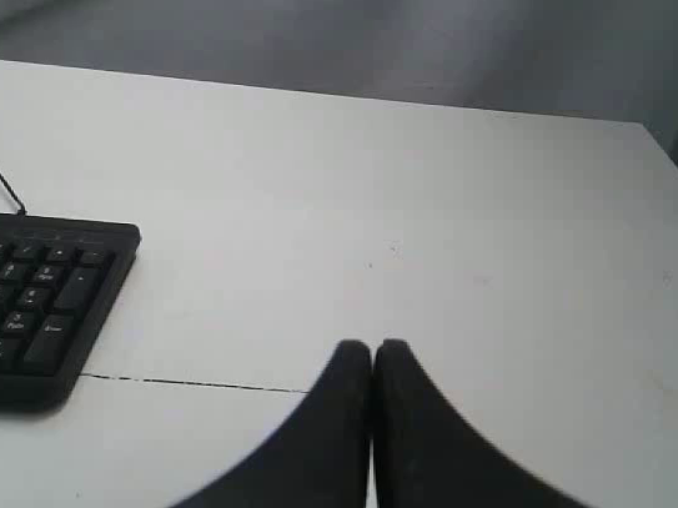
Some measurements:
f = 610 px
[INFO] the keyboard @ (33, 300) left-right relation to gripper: left
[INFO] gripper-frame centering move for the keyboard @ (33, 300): 17.9 cm left, then 7.3 cm down
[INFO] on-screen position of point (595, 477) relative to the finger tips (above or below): below
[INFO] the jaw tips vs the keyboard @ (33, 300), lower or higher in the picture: lower
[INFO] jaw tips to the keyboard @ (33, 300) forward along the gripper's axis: 20.8 cm
